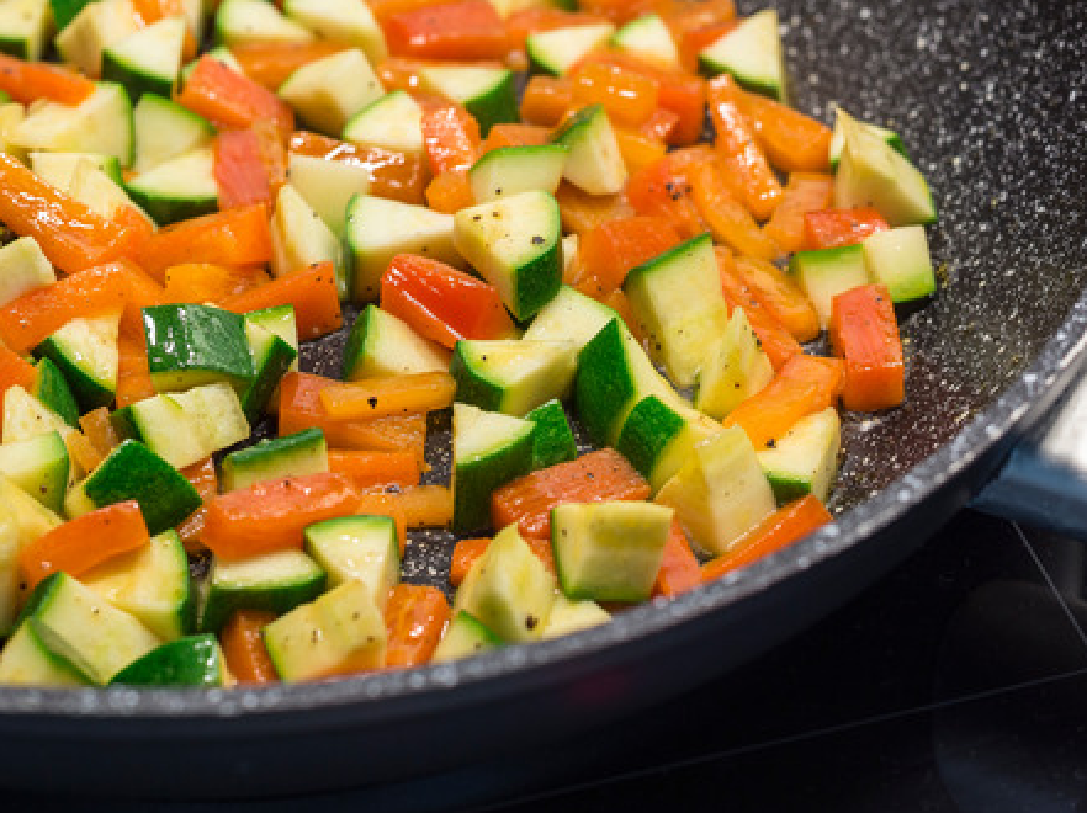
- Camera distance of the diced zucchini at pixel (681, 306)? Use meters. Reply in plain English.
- The estimated depth of the diced zucchini at pixel (681, 306) from the camera is 0.400m.
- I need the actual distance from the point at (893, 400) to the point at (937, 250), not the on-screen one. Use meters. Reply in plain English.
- The segment joining the point at (893, 400) and the point at (937, 250) has a length of 0.037m.
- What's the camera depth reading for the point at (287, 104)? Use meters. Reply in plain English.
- The distance from the camera to the point at (287, 104) comes out to 0.446m.
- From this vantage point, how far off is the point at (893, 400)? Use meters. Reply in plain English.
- The z-distance from the camera to the point at (893, 400) is 0.400m.
